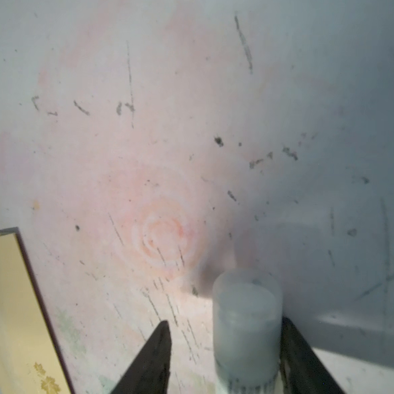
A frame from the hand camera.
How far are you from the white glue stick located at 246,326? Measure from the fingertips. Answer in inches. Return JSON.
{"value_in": 0.9}

